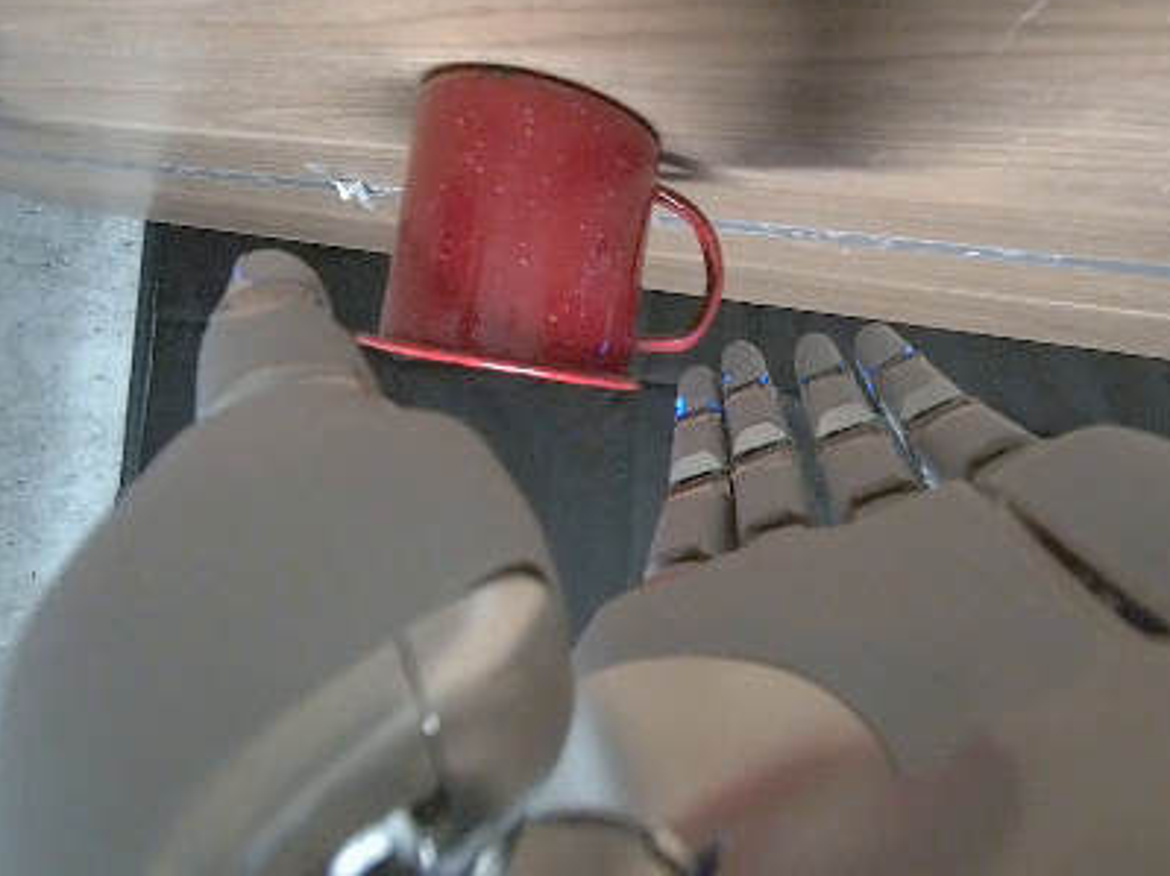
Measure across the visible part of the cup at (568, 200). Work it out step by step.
Physical size ≈ 7.8 cm
Edge pixels: (526, 375), (595, 91)
Size in pixels = √((595 - 526)² + (375 - 91)²) = 292 px
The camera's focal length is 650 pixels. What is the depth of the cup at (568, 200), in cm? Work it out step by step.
Distance from the camera = focal length × physical size / size in pixels = 650 × 7.8 / 292 = 17.4 cm
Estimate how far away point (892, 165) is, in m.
0.207
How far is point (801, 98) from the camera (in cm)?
17.3
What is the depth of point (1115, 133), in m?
0.163
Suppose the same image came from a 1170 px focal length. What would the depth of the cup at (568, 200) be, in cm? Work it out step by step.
Distance from the camera = focal length × physical size / size in pixels = 1170 × 7.8 / 292 = 31.3 cm
